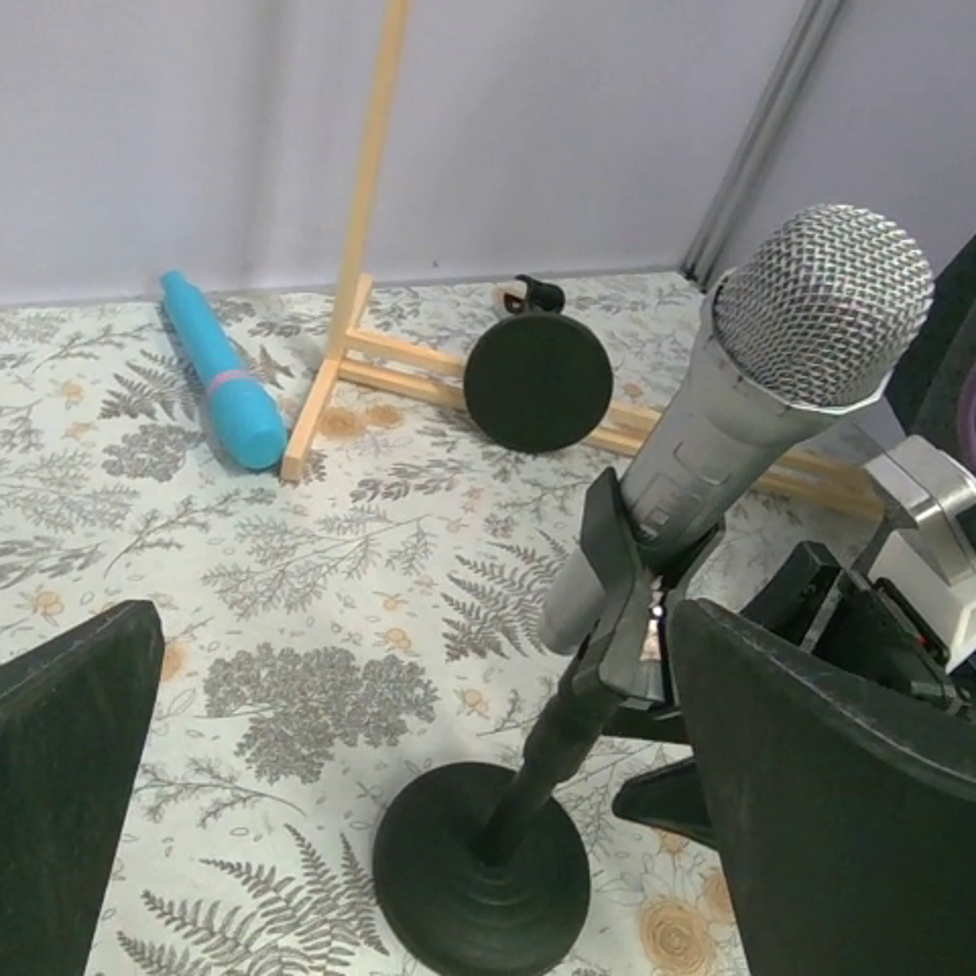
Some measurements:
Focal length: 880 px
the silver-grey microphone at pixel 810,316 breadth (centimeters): 4.0
